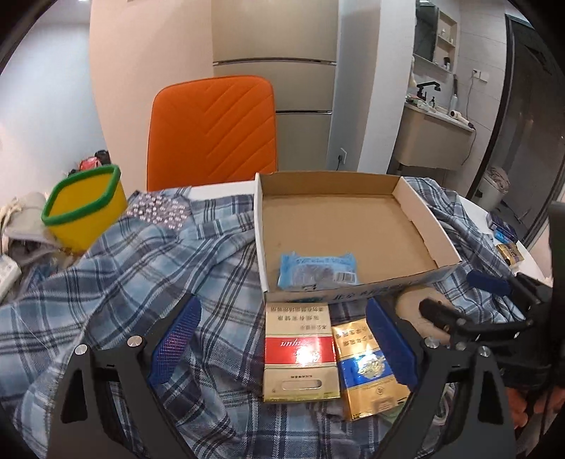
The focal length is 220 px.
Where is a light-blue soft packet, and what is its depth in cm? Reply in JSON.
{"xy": [316, 270], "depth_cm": 19.6}
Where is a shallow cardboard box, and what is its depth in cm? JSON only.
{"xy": [417, 218], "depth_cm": 28.2}
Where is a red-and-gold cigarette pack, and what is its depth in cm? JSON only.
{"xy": [301, 353], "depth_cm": 14.8}
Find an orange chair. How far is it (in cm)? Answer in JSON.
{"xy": [214, 130], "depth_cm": 47.8}
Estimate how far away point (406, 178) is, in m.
0.406
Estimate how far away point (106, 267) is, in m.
0.177
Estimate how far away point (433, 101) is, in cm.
121.4
